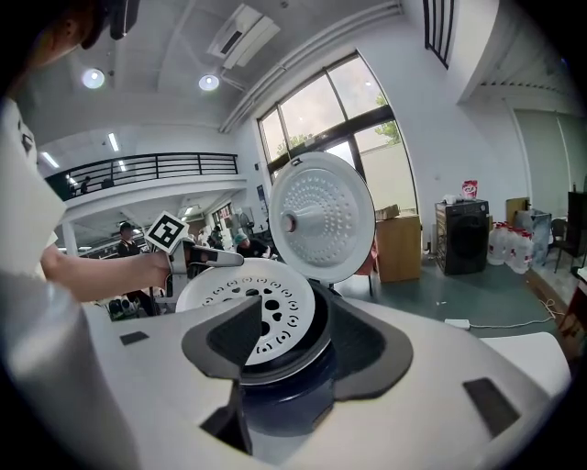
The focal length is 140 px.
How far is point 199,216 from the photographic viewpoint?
6.41 metres

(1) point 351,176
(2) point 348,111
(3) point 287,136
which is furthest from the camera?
(3) point 287,136

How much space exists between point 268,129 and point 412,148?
11.995ft

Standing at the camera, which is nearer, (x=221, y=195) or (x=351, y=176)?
(x=351, y=176)

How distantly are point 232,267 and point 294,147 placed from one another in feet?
11.65

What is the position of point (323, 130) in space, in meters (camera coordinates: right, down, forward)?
(0.638, -2.143, 2.604)

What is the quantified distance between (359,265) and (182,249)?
0.30 meters

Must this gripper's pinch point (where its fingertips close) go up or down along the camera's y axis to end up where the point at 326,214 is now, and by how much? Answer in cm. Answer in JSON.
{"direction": "up", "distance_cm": 8.1}

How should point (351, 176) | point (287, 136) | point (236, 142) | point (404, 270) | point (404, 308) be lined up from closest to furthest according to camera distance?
point (351, 176), point (404, 308), point (404, 270), point (287, 136), point (236, 142)

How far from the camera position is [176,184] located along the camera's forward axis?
2.87 meters

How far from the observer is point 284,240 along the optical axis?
0.34 metres

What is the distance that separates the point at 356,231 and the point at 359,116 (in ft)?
10.12

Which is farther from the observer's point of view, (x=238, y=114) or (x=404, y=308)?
(x=238, y=114)

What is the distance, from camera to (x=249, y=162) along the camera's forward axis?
3893 millimetres

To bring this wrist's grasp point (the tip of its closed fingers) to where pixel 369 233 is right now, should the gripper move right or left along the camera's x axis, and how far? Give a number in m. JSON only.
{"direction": "right", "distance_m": 0.121}

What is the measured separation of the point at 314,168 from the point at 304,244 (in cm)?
15.8

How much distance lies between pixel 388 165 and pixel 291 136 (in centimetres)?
239.6

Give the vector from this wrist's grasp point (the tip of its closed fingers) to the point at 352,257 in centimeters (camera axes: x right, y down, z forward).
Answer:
(10.5, -0.7, 11.3)

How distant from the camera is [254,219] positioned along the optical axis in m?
4.43

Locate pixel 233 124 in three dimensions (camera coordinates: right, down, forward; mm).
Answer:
(-1965, -3428, 3668)

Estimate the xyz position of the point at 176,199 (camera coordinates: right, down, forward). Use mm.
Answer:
(-3800, -974, 3660)

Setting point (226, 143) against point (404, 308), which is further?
point (226, 143)

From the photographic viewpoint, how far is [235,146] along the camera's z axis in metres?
4.15

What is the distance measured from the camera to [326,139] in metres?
2.63

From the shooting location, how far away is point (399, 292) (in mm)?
1243

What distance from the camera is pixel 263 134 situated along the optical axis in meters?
3.65

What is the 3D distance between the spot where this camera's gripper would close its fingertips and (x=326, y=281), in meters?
0.17
